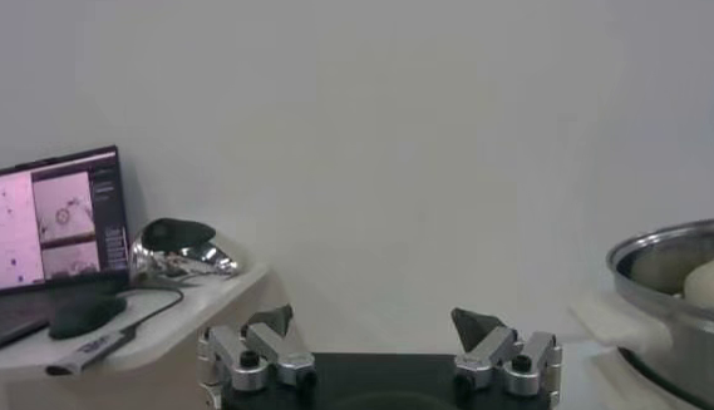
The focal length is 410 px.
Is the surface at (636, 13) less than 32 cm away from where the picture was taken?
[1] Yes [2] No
2
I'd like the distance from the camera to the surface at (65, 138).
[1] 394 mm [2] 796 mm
2
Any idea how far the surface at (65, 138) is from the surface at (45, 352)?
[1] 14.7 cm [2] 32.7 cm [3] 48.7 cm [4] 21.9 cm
3
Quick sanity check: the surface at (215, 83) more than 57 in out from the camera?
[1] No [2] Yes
1
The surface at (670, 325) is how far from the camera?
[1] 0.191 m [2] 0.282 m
2
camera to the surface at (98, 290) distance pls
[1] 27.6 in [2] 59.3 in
1
